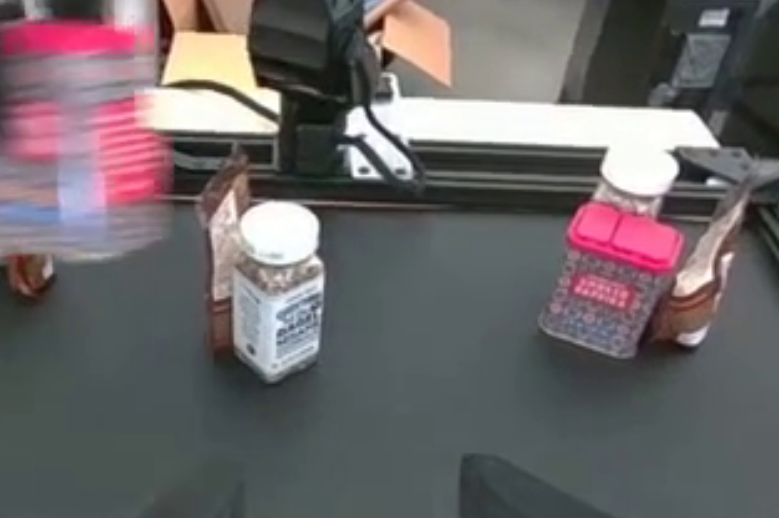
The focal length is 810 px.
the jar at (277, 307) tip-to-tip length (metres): 0.112
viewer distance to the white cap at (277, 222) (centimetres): 46.0
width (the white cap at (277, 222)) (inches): 1.7
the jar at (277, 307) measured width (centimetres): 5.2
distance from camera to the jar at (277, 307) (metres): 0.469
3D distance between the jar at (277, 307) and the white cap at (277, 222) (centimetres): 4.9
